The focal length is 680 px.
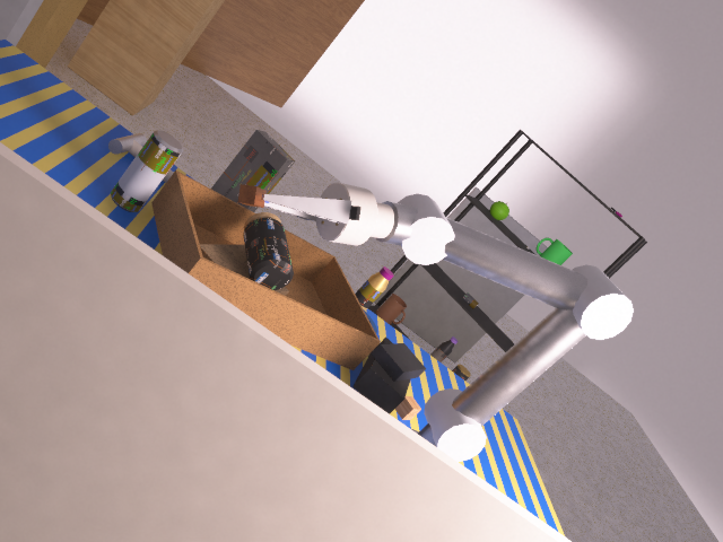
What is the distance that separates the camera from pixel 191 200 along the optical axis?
3.905 ft

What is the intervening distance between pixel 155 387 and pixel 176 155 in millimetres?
474

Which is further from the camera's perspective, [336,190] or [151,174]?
[151,174]

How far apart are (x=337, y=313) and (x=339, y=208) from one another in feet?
1.577

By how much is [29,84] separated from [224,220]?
0.418 metres

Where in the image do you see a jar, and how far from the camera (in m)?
(268, 251), 1.096 m

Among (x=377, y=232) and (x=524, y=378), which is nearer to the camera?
(x=377, y=232)

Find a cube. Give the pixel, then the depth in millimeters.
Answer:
(408,408), 1201 millimeters

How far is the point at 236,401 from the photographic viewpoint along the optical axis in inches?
27.98

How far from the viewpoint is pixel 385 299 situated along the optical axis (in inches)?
115.75

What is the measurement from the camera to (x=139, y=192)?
1.070 m

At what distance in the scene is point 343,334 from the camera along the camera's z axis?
1154mm

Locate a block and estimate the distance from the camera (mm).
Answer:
(251,195), 804 mm

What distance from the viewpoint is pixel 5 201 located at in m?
0.619

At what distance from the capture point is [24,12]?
1.940m

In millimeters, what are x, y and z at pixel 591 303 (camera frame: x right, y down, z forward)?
(314, 44, 939)

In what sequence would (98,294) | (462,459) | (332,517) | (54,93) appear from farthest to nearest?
(54,93)
(462,459)
(332,517)
(98,294)

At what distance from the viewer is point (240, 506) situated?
765 mm

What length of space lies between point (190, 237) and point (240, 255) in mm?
170

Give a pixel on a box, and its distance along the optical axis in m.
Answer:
[398,361], 1.188 m

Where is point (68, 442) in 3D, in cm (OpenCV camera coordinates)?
(-31.5, 18.4, 72.5)
